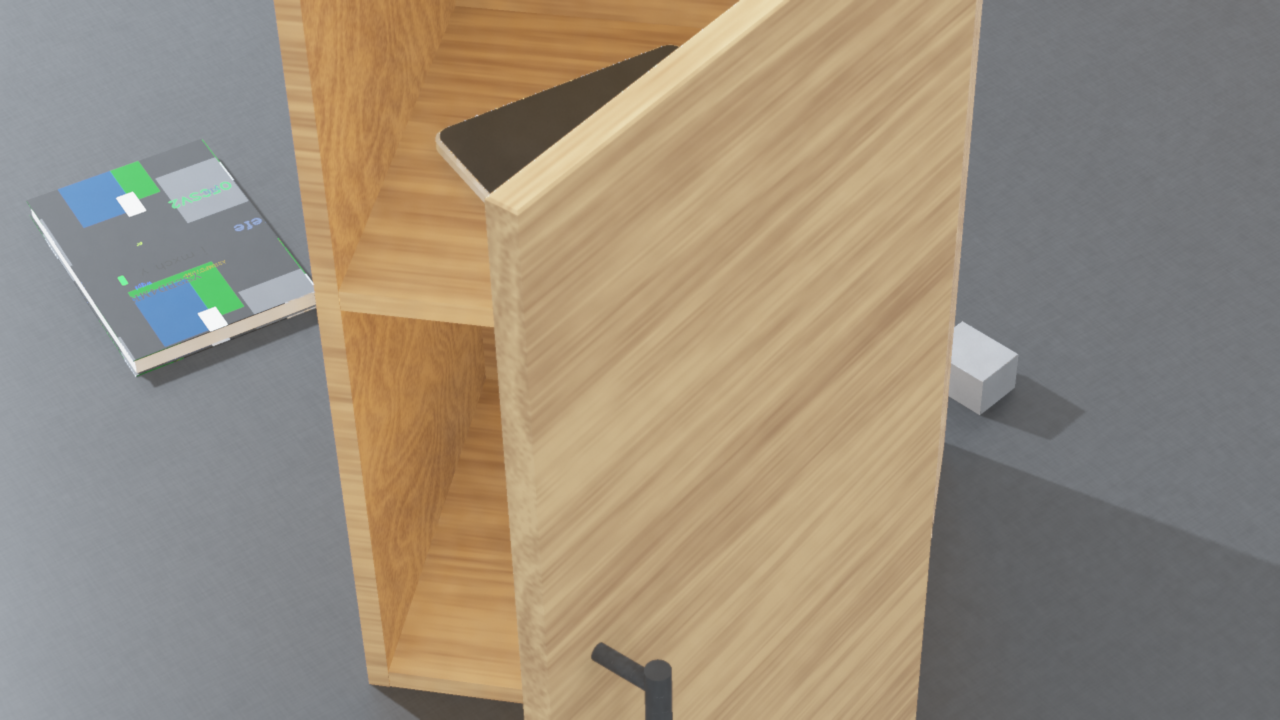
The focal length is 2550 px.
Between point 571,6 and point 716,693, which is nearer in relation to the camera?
point 716,693

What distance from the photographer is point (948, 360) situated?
1424 mm

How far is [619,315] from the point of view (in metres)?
0.893

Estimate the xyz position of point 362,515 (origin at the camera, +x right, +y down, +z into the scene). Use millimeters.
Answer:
(-142, 80, 1309)

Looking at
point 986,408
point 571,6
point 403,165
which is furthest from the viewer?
point 986,408

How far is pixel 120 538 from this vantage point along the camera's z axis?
4.876 feet

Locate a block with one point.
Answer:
[980, 369]

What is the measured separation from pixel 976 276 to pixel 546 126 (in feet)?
1.478

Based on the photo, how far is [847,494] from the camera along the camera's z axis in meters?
1.127

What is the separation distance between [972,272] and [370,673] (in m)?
0.496

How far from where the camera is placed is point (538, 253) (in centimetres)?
83.3

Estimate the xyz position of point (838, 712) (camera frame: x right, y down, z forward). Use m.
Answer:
(0.096, 0.170, 1.231)

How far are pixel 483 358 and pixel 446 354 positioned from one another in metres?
0.103

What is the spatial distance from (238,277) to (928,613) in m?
0.505

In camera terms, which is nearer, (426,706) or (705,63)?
(705,63)

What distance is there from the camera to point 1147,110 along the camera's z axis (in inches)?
69.65

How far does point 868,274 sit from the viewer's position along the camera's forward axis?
3.437 feet

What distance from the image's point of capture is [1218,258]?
5.420 feet
